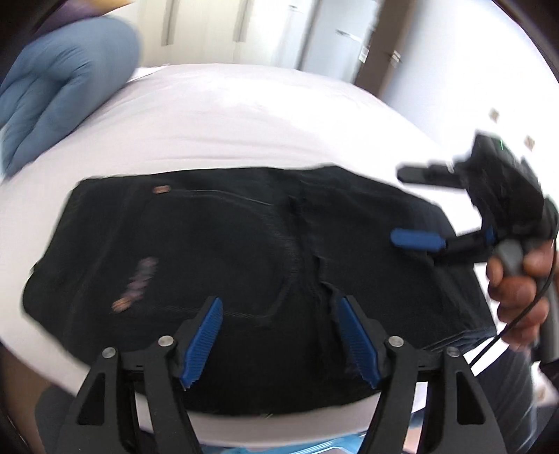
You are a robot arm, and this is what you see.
distance from the spot at x=416, y=84 to the white bed located at x=227, y=115: 275.1 cm
the spot at x=248, y=145 z-depth: 33.0 cm
nearer the camera, the spot at x=425, y=90 or the white bed located at x=227, y=115: the white bed located at x=227, y=115
